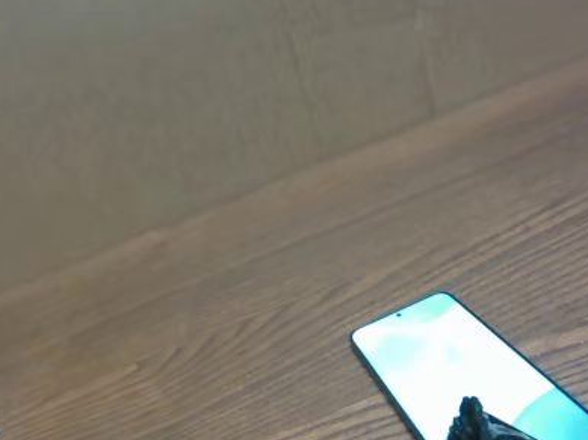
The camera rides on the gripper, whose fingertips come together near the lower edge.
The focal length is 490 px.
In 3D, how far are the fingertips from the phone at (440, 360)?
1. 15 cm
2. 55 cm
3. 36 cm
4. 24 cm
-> 4
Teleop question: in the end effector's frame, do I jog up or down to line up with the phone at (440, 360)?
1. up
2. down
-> 2
